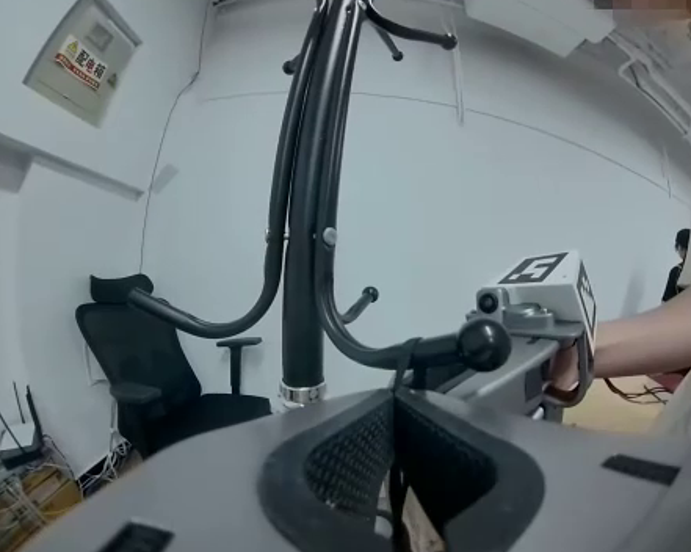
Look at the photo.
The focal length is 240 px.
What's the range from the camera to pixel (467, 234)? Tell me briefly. Its depth is about 113.1 cm.
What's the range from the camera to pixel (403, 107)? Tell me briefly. Its depth is about 113.6 cm.
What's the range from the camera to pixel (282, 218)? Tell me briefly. Its depth is about 16.7 cm.
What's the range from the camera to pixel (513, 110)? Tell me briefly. Its depth is about 109.5 cm.
